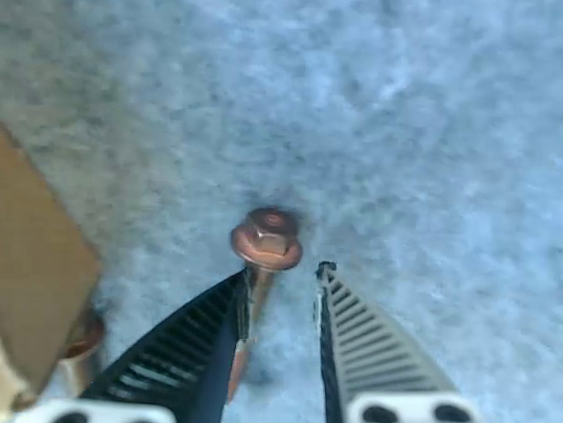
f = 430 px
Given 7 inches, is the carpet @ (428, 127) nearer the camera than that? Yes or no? yes
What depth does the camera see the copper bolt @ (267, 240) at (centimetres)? Somewhere near 11.3 centimetres.
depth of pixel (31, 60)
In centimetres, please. I'd say 10.4 centimetres.
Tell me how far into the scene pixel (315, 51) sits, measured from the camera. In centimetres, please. It's roughly 10.6 centimetres from the lens.
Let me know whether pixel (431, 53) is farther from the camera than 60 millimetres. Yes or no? yes
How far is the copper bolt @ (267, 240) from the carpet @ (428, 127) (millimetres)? My estimate is 53 millimetres.
